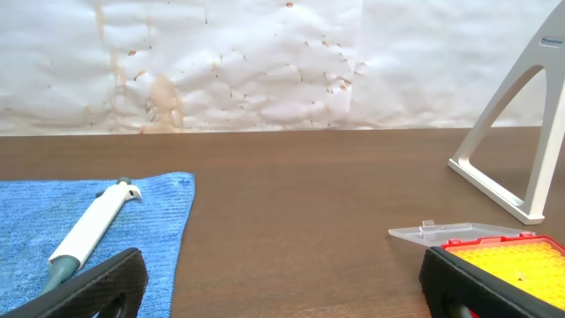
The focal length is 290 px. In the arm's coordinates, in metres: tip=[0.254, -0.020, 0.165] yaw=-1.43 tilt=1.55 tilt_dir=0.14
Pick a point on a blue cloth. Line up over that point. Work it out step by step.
Blue cloth: at (44, 206)
Spot straight below the gripper: below the picture
Offset right in the picture ≈ -0.312 m
Offset up in the picture ≈ 0.213 m
Picture right, in the arm's axes = (cos(yaw), sin(yaw)) = (cos(-1.43), sin(-1.43)) = (0.140, -0.990)
Picture up, in the arm's axes = (-sin(yaw), cos(yaw)) = (0.990, 0.140)
Move = offset right × picture right + offset up × picture up = -0.312 × (0.140, -0.990) + 0.213 × (0.990, 0.140) = (0.167, 0.339) m
New position = tip + move = (0.254, -0.020) + (0.167, 0.339) = (0.421, 0.319) m
Distance to move = √(0.167² + 0.339²) = 0.378 m
Lined up before moving (within 0.02 m)? 0.378 ≥ 0.02, so no
